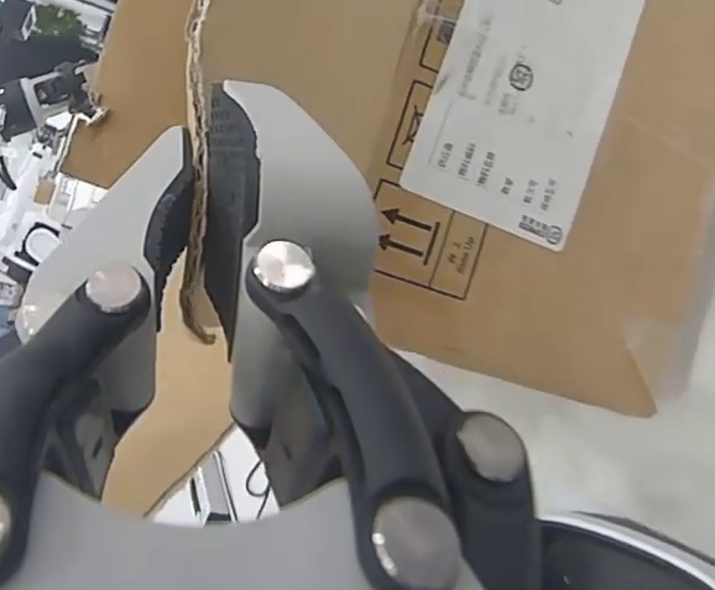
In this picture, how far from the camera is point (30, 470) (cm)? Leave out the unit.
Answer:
6.4
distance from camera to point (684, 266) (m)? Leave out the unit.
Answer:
0.289
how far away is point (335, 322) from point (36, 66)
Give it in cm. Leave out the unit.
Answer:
59.1
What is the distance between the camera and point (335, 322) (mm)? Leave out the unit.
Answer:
84
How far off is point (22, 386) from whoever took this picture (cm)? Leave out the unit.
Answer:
6.9
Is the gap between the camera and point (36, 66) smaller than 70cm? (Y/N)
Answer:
Y.
